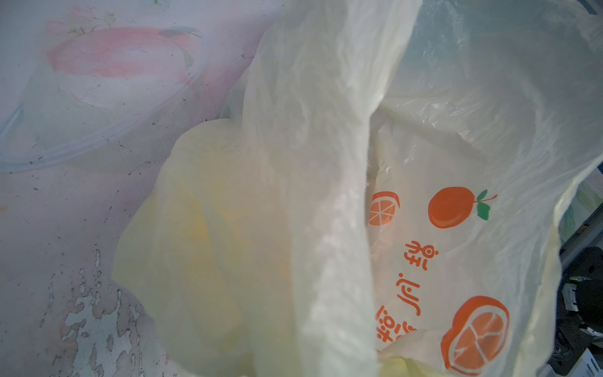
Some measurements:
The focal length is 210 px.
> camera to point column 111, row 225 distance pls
Roughly 22.3 centimeters.
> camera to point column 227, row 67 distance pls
Roughly 29.7 centimeters.
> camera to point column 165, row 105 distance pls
Roughly 26.5 centimeters.
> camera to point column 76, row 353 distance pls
Roughly 19.2 centimeters.
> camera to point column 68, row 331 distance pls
Roughly 19.5 centimeters.
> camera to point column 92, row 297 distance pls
Roughly 20.5 centimeters.
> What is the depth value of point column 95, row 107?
I'd estimate 24.8 centimeters.
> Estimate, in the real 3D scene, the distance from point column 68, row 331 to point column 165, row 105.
Around 24.0 centimeters.
